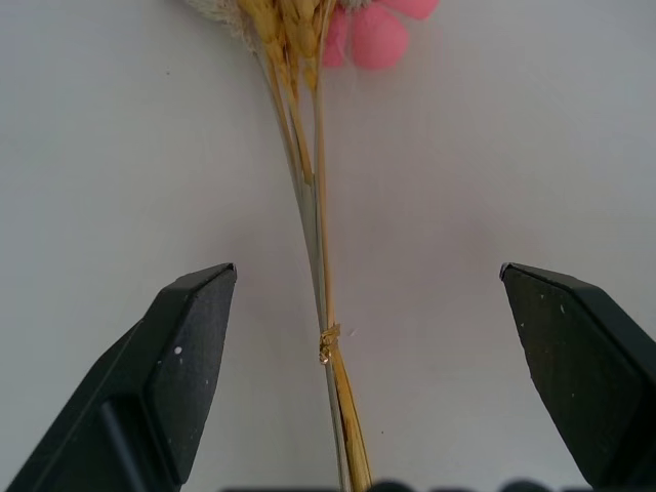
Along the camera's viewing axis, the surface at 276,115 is 0.138 metres out.
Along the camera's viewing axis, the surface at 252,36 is 0.134 metres out.
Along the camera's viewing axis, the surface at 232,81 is 0.139 metres out.
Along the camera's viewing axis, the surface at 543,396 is 0.086 metres out.
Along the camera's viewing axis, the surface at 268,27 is 0.125 metres out.
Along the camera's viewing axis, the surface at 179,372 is 0.068 metres out.
